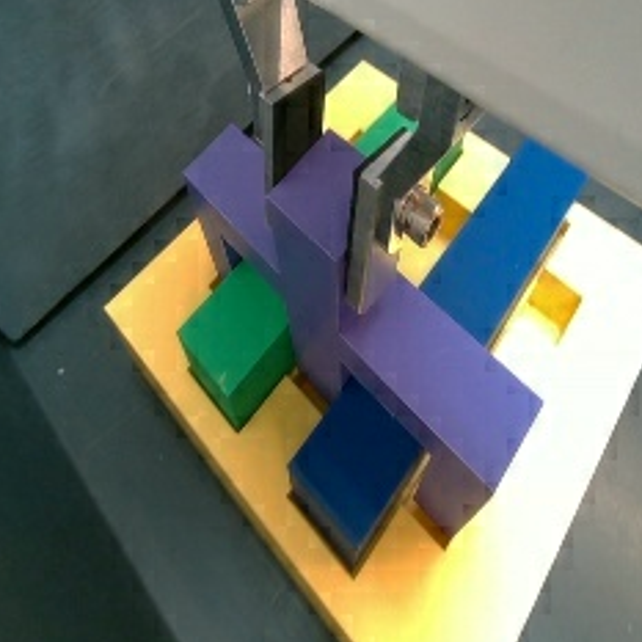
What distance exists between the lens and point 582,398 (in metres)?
0.215

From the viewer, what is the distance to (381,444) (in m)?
0.173

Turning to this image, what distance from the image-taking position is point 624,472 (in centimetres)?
25.4

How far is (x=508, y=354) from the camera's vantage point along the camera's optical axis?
22.6cm

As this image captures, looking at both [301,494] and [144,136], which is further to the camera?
[144,136]

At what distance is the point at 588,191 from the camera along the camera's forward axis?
348 mm

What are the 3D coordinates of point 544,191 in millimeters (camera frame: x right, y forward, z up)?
(119, 235, 52)

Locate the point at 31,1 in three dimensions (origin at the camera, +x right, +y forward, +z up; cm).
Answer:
(-19.1, 27.7, 15.9)

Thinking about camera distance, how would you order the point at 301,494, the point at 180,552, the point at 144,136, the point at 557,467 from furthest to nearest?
the point at 144,136
the point at 180,552
the point at 557,467
the point at 301,494

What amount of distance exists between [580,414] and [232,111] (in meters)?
0.298

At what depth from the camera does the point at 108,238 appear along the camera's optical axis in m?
0.311

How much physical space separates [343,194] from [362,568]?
0.119 meters

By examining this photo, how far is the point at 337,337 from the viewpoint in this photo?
0.161m

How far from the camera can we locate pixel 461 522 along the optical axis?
178mm

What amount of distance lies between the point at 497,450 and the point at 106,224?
286 millimetres

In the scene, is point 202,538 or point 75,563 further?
point 202,538

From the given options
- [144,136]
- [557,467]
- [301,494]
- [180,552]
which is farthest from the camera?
[144,136]

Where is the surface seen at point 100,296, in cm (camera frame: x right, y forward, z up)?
(-16.1, 30.7, 1.4)

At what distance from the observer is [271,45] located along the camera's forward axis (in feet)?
0.412

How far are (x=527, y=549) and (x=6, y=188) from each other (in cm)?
33.9

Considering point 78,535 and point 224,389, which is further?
point 78,535

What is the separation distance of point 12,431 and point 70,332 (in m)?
0.079
